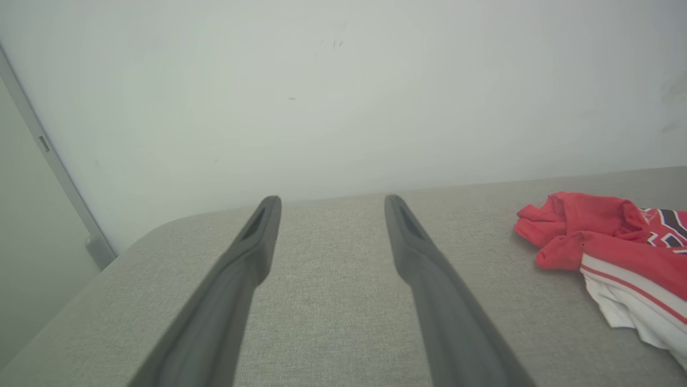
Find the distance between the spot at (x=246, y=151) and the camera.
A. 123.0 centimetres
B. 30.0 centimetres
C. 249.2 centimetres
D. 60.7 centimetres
D.

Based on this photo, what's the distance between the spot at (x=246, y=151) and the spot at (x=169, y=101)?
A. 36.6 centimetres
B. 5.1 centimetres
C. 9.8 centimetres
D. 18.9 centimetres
D.

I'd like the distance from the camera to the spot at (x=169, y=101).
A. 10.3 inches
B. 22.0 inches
B.

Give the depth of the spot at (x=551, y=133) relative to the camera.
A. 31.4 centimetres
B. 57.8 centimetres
B.

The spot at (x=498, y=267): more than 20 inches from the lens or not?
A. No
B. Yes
A.

